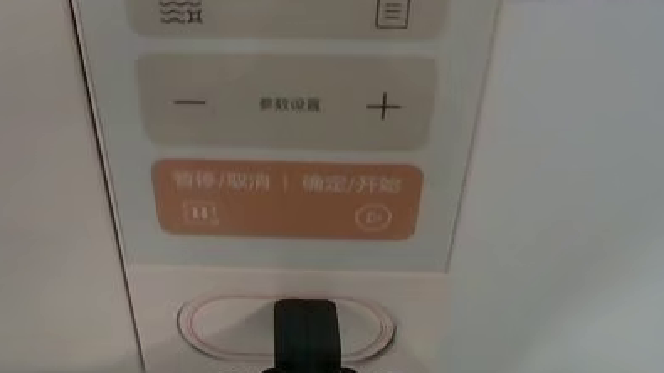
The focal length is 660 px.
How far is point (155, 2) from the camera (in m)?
0.121
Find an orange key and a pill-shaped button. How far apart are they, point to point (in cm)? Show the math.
Orange key: at (288, 200), depth ≈ 14.7 cm
Pill-shaped button: at (224, 323), depth ≈ 17.4 cm
Gap in the image plane ≈ 4.0 cm
Depth gap = 17.4 - 14.7 = 2.7 cm
Total distance = √(gap in the image plane² + depth gap²) = √(4.0² + 2.7²) = 4.8 cm
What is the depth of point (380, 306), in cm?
16.7
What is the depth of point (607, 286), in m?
0.235
